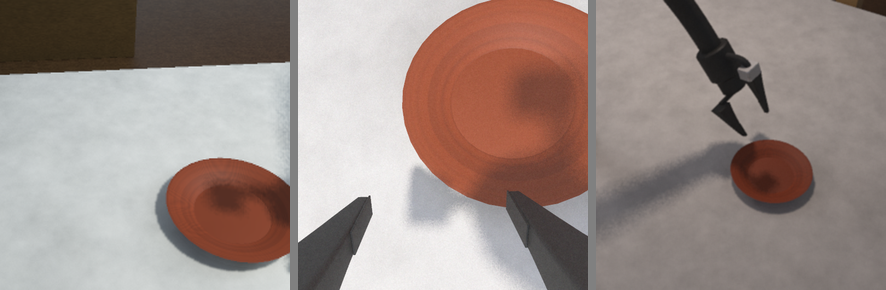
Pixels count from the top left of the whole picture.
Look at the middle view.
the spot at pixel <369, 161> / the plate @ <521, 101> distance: 13.3 cm
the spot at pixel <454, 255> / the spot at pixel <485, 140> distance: 8.9 cm
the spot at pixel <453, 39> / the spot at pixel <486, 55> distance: 3.2 cm
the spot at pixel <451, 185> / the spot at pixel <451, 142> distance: 3.6 cm
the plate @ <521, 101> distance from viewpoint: 20.4 cm
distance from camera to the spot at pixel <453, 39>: 21.7 cm
